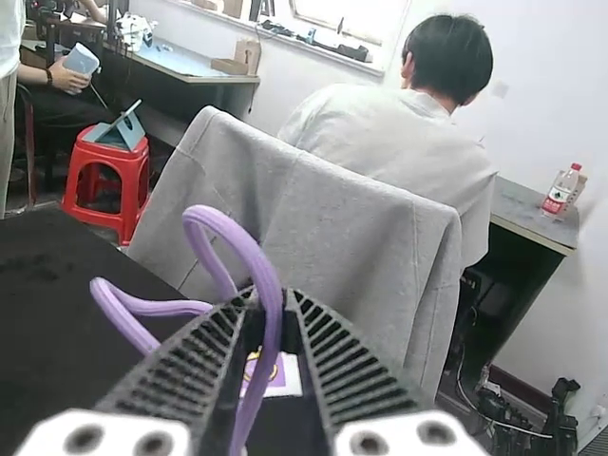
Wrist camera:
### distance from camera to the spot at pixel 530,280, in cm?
I'd estimate 173.3 cm.

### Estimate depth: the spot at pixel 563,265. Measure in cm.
Maybe 163.8 cm.

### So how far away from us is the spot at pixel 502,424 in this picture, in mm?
Estimated at 1590 mm.

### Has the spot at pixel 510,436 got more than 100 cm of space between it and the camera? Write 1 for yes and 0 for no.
1

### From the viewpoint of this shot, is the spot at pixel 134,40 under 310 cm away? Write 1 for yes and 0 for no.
1

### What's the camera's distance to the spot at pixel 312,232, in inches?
Roughly 28.4 in.

